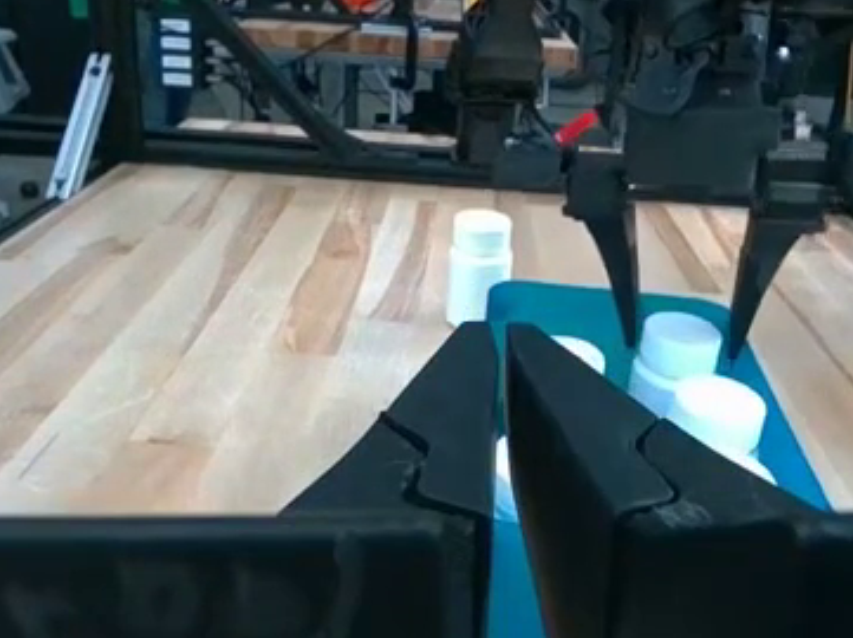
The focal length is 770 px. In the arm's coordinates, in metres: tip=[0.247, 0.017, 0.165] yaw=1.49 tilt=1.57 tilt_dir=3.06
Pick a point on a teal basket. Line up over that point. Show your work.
Teal basket: at (591, 320)
Spot straight below the gripper: below the picture
Error right in the picture ≈ 0.071 m
Error up in the picture ≈ 0.282 m
Picture right, in the arm's axes = (cos(yaw), sin(yaw)) = (cos(1.49), sin(1.49)) = (0.081, 0.997)
Picture up, in the arm's axes = (-sin(yaw), cos(yaw)) = (-0.997, 0.081)
Move = error right · picture right + error up · picture up = 0.071 · (0.081, 0.997) + 0.282 · (-0.997, 0.081) = (-0.275, 0.094) m
Goal = tip + move = (0.247, 0.017) + (-0.275, 0.094) = (-0.028, 0.111) m
Distance to move = √((-0.275)² + 0.094²) = 0.291 m
Lined up before moving (within 0.02 m)? 0.291 ≥ 0.02, so no
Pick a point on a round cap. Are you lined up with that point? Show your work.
Round cap: at (679, 339)
Spot straight below the gripper: below the picture
Error right in the picture ≈ 0.083 m
Error up in the picture ≈ 0.174 m
Picture right, in the arm's axes = (cos(yaw), sin(yaw)) = (cos(1.49), sin(1.49)) = (0.081, 0.997)
Picture up, in the arm's axes = (-sin(yaw), cos(yaw)) = (-0.997, 0.081)
Move = error right · picture right + error up · picture up = 0.083 · (0.081, 0.997) + 0.174 · (-0.997, 0.081) = (-0.167, 0.097) m
Goal = tip + move = (0.247, 0.017) + (-0.167, 0.097) = (0.080, 0.114) m
Distance to move = √((-0.167)² + 0.097²) = 0.193 m
Lined up (within 0.02 m)? 0.193 ≥ 0.02, so no
